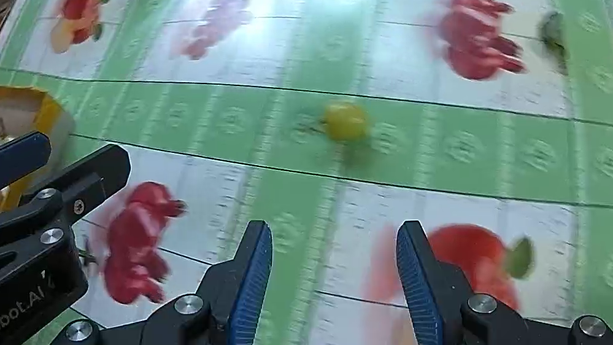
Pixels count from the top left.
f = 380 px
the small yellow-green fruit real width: 0.028 metres
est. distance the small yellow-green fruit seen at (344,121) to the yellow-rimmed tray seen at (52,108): 0.252 metres
